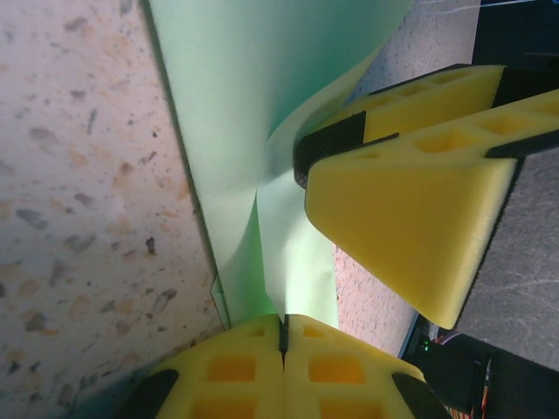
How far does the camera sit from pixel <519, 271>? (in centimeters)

Around 6.1 centimeters.

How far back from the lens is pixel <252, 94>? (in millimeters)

I'd estimate 77 millimeters.

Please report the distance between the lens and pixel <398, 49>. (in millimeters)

I'd say 171 millimeters.

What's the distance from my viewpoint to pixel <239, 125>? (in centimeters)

About 7.5 centimeters.

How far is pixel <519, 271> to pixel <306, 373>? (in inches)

It's about 1.7 inches.

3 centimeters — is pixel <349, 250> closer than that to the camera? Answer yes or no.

no

